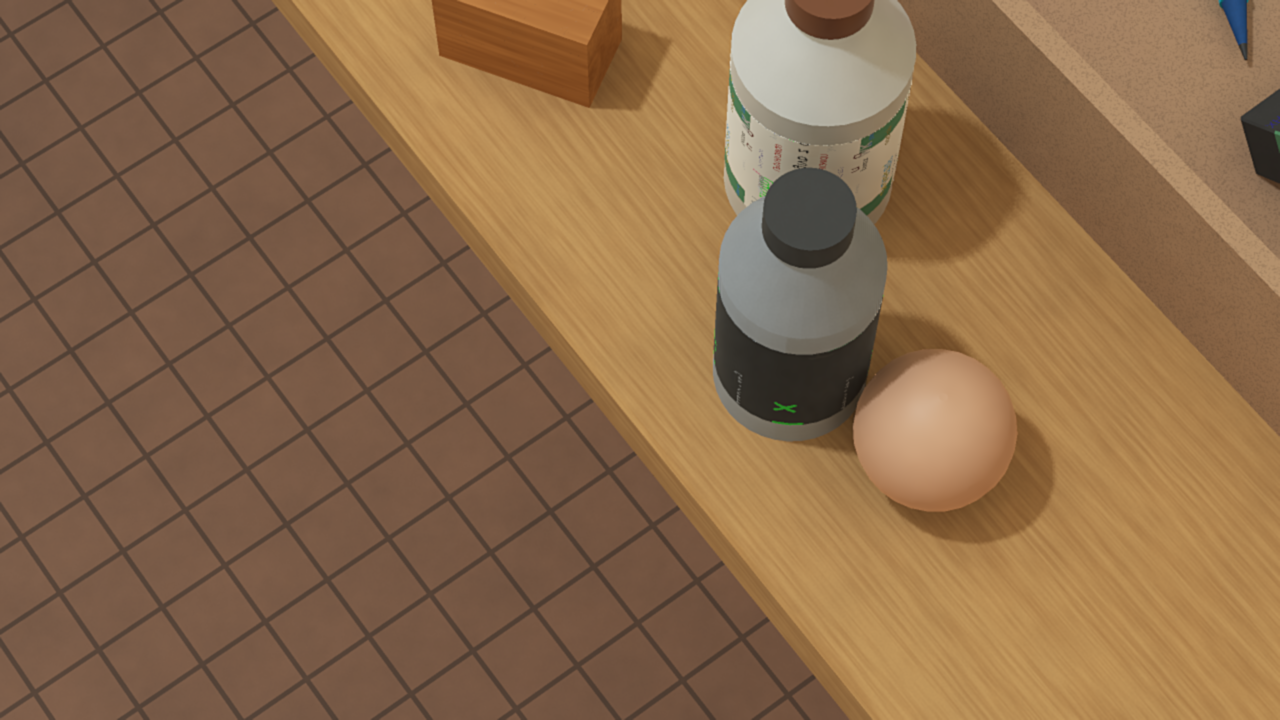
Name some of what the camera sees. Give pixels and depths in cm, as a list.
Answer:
- bottle (797, 307): 83.6 cm

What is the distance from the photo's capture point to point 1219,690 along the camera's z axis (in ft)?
2.895

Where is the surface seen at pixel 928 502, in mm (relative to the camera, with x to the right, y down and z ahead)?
(99, 49, 879)

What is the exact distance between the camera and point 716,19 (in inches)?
39.20

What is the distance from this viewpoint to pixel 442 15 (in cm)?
96.0

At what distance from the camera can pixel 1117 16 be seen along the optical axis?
3.256 ft

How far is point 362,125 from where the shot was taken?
197.4 centimetres

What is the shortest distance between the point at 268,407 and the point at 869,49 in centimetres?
108.3

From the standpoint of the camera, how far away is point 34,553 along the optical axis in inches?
71.97

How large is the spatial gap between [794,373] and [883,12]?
4.96 inches

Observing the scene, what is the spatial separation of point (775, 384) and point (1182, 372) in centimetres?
16.1

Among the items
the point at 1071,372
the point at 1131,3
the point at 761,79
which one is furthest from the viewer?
the point at 1131,3

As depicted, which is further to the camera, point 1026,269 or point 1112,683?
point 1026,269

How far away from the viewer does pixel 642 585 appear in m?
1.817

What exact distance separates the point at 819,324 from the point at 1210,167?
209 mm

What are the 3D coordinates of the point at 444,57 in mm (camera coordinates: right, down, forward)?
(-75, -117, 989)

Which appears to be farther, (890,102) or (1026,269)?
(1026,269)

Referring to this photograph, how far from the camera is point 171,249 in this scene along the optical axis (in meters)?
1.929
